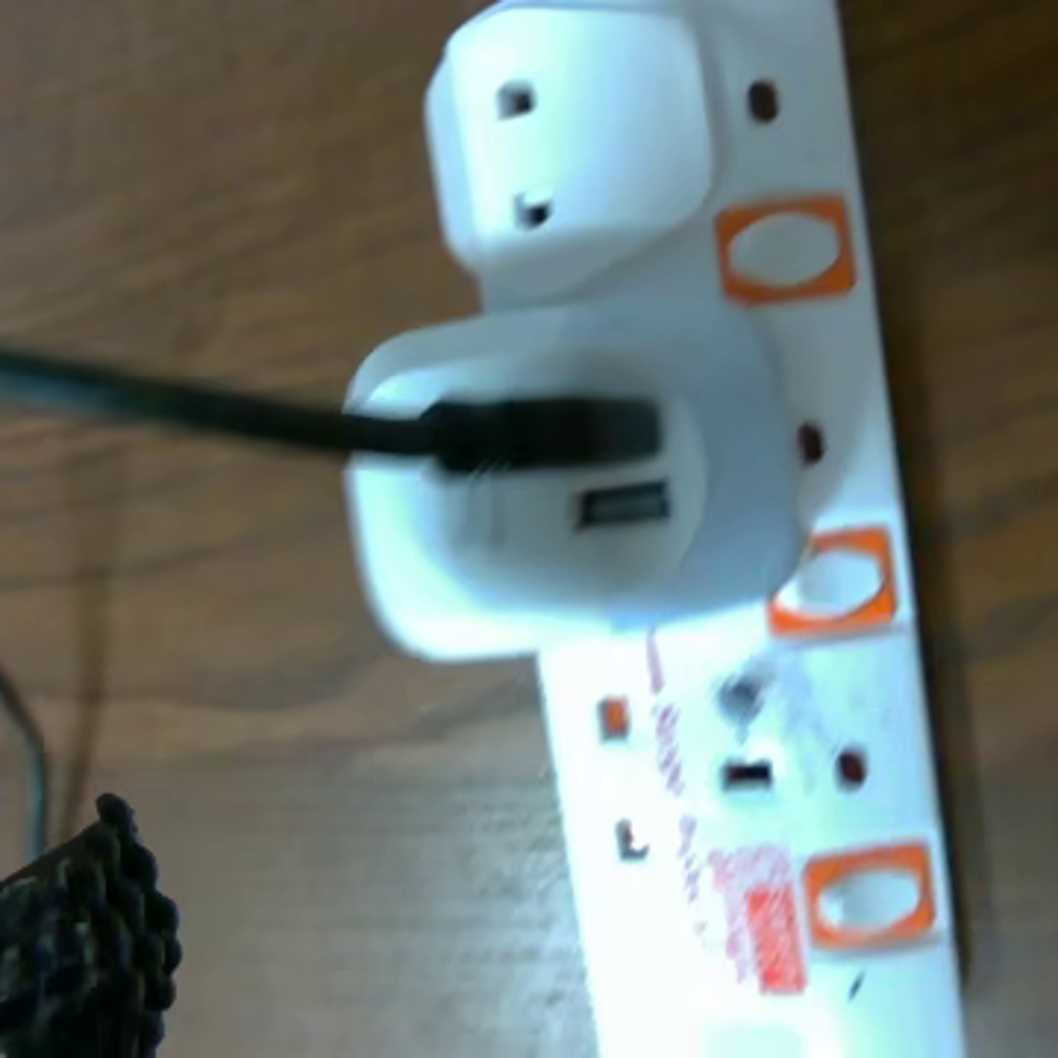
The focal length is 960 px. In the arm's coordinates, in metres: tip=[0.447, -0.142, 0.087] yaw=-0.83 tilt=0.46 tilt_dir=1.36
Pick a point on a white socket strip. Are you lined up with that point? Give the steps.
White socket strip: at (639, 119)
Spot straight below the gripper: (715, 704)
Offset right in the picture ≈ -0.011 m
Offset up in the picture ≈ 0.096 m
Picture right, in the arm's axes = (cos(yaw), sin(yaw)) = (cos(-0.83), sin(-0.83)) = (0.675, -0.738)
Picture up, in the arm's axes = (-sin(yaw), cos(yaw)) = (0.738, 0.675)
Move = offset right × picture right + offset up × picture up = -0.011 × (0.675, -0.738) + 0.096 × (0.738, 0.675) = (0.063, 0.073) m
Goal = tip + move = (0.447, -0.142) + (0.063, 0.073) = (0.510, -0.069) m
Distance to move = √(0.063² + 0.073²) = 0.096 m
Lined up (within 0.02 m)? 0.096 ≥ 0.02, so no
